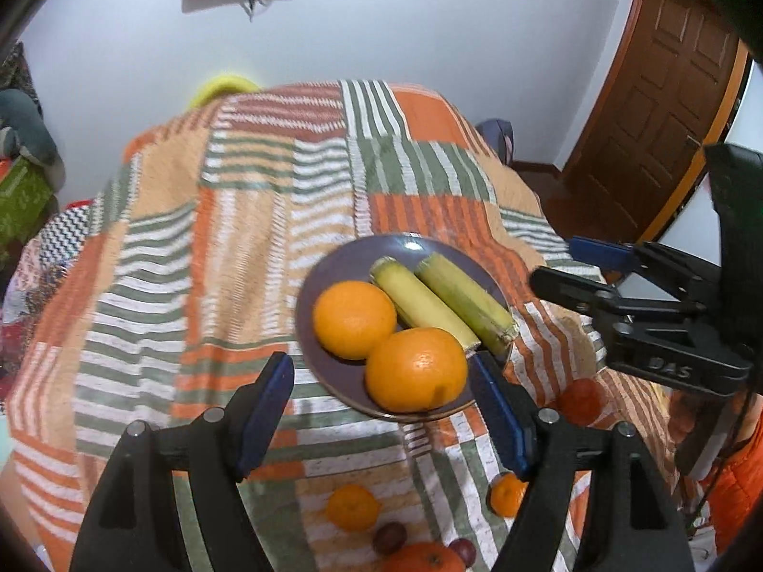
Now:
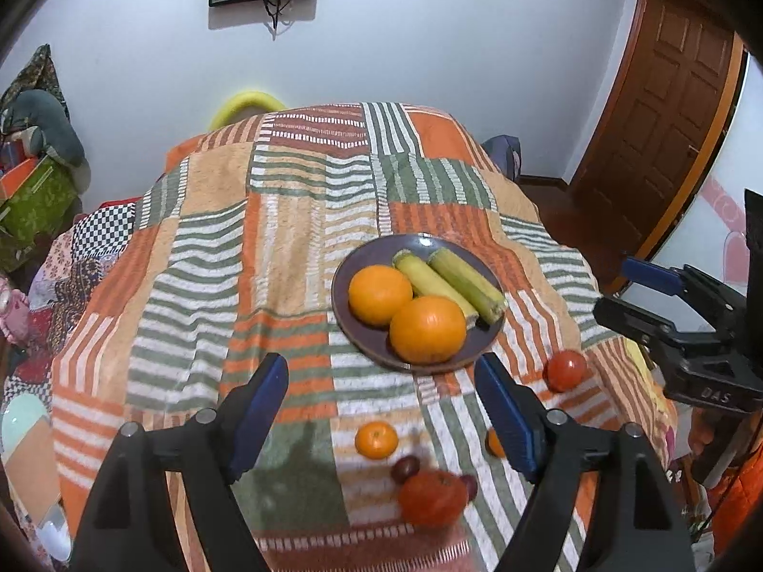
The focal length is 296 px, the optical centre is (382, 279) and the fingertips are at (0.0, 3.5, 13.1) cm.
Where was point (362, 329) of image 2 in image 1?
[332, 364]
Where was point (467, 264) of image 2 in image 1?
[465, 275]
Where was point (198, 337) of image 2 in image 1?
[143, 372]
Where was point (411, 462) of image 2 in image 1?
[397, 530]
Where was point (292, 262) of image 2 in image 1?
[248, 274]
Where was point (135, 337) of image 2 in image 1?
[78, 374]
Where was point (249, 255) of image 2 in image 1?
[199, 266]
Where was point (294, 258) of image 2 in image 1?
[252, 269]
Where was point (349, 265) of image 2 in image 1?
[318, 277]
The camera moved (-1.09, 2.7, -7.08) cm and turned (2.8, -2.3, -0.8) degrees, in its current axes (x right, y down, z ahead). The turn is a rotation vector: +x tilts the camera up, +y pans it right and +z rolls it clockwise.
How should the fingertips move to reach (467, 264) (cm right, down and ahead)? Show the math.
In image 1: (465, 275)
Lens distortion: small
Corrected for the turn = (465, 275) rotated by (-2.8, 2.3, 0.8) degrees = (478, 291)
Parallax in y = 291 - 264 = 27 px
Pixels from centre = 291 - 279 = 12 px
Depth = (focal length * move down - pixels from centre * move ahead) / parallax = (296 * 2.7 - 12 * (-7.08)) / 27 = (799.2 - (-84.96)) / 27 = 884.16 / 27 = 32.7 cm
Right of the camera ~ 9.7 cm
Down from the camera ~ -1.7 cm
From the fingertips = (right, down, depth) - fingertips = (9.7, -1.7, 32.7) - (0.0, 3.5, 13.1) = (9.7, -5.2, 19.6) cm
Would the fingertips close on that exact spot? no
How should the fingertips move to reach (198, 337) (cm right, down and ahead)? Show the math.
In image 1: (143, 372)
Lens distortion: too large to triangulate
Depth by eye ~ 25.1 cm
Right of the camera ~ -18.5 cm
Down from the camera ~ 5.8 cm
From the fingertips = (right, down, depth) - fingertips = (-18.5, 5.8, 25.1) - (0.0, 3.5, 13.1) = (-18.5, 2.3, 12.0) cm
Would the fingertips close on that exact spot? no
